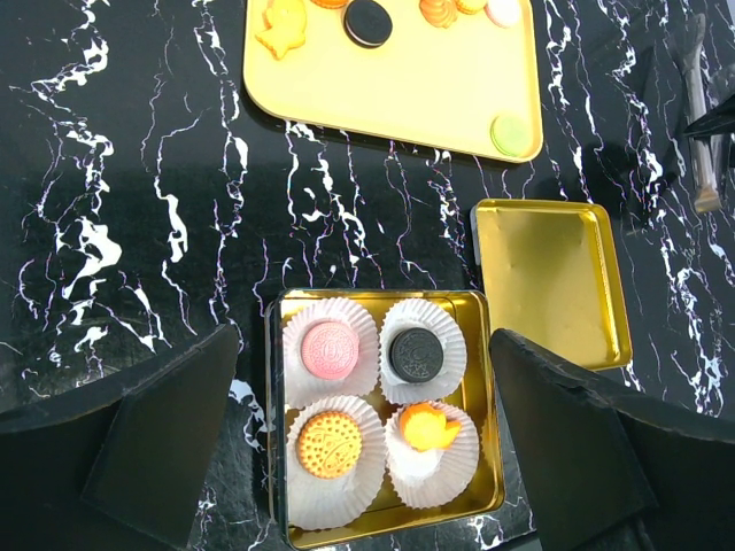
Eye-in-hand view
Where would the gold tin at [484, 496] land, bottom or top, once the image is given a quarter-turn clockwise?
bottom
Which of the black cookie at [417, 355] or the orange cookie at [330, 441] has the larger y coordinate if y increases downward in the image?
the orange cookie
